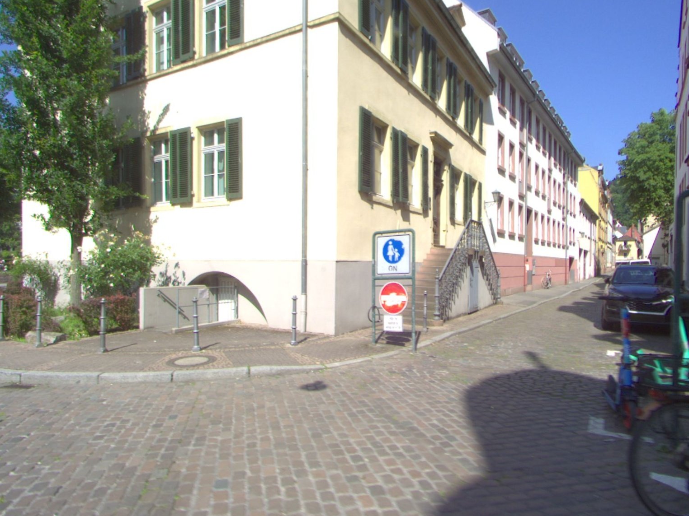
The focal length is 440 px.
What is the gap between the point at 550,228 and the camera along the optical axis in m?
31.4

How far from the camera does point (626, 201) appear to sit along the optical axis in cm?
4774

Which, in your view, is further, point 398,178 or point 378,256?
point 398,178

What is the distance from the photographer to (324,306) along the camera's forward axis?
9427mm

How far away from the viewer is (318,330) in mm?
9467

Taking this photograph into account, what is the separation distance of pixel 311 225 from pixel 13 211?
4092 cm

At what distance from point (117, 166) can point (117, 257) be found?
4.62m

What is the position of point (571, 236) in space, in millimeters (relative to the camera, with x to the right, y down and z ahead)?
(20489, -1866, 39086)

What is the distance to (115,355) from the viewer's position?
295 inches

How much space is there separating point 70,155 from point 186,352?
21.2 feet

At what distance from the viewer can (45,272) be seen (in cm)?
1508

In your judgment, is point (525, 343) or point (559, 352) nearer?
point (559, 352)

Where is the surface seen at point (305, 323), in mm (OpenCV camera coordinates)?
(-832, 1360, 9590)

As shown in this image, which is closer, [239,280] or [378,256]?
[378,256]

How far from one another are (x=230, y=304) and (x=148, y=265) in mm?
2178

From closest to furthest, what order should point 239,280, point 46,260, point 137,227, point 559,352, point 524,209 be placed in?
point 559,352 → point 239,280 → point 137,227 → point 46,260 → point 524,209

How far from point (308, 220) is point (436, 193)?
652 cm

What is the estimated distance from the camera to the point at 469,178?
17226 millimetres

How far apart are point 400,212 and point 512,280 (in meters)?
13.6

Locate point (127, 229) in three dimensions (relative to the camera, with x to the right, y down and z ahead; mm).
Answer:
(-6230, -787, 13167)

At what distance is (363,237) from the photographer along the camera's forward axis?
10.2 m

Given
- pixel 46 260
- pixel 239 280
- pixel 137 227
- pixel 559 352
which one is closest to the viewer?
pixel 559 352

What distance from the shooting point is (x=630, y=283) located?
11.1 metres
